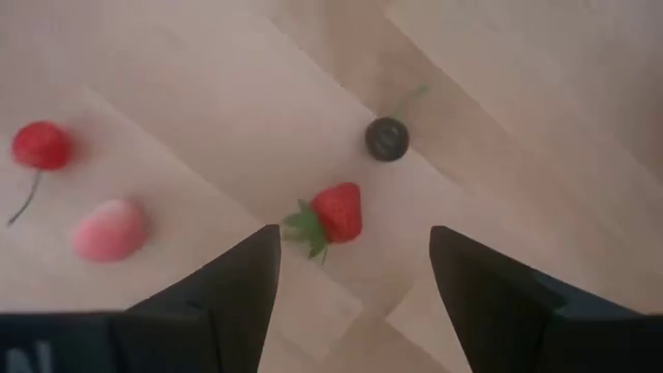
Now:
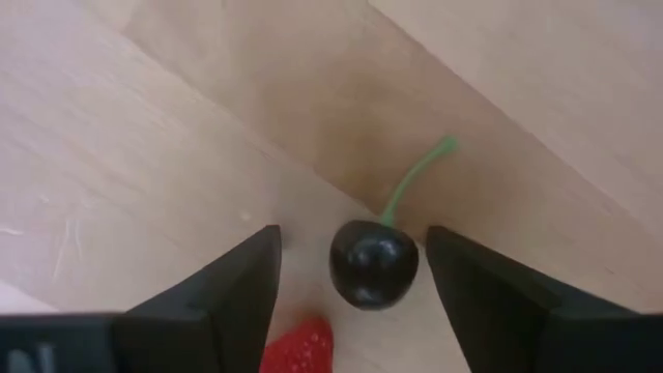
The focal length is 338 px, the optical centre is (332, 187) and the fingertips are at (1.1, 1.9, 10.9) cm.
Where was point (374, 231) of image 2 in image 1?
[388, 124]
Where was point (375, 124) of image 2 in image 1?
[389, 77]
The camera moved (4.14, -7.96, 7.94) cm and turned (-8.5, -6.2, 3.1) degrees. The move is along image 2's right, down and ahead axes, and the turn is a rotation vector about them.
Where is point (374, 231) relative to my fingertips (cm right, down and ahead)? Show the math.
Same point in image 1: (388, 124)
Lens distortion: small
With the camera's turn undone = (388, 124) rotated by (8.5, 6.2, -3.1) degrees = (424, 64)
Shift in y = 64 - 231 = -167 px
Pixels from centre = 64 - 187 = -123 px
Depth = (focal length * move down - pixels from centre * move ahead) / shift = (338 * (-7.96) - (-123) * 7.94) / (-167) = (-2690.48 - (-976.62)) / (-167) = -1713.86 / (-167) = 10.3 cm
Right of the camera = (x - centre x) * depth / focal length = (374 - 332) * 10.3 / 338 = 1.3 cm
Down from the camera = (y - centre y) * depth / focal length = (231 - 187) * 10.3 / 338 = 1.3 cm
Offset = (right, down, depth) - fingertips = (1.3, 1.3, 10.3) - (1.1, 1.9, 10.9) = (0.2, -0.6, -0.6) cm
Is that point where the fingertips would close? yes
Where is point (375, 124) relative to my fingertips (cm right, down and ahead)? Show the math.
Same point in image 1: (389, 77)
Lens distortion: small
With the camera's turn undone = (389, 77) rotated by (8.5, 6.2, -3.1) degrees = (424, 10)
Shift in y = 10 - 124 = -114 px
Pixels from centre = 10 - 187 = -177 px
Depth = (focal length * move down - pixels from centre * move ahead) / shift = (338 * (-7.96) - (-177) * 7.94) / (-114) = (-2690.48 - (-1405.38)) / (-114) = -1285.1 / (-114) = 11.3 cm
Right of the camera = (x - centre x) * depth / focal length = (375 - 332) * 11.3 / 338 = 1.4 cm
Down from the camera = (y - centre y) * depth / focal length = (124 - 187) * 11.3 / 338 = -2.1 cm
Offset = (right, down, depth) - fingertips = (1.4, -2.1, 11.3) - (1.1, 1.9, 10.9) = (0.3, -4.0, 0.4) cm
Is that point where the fingertips would close? no
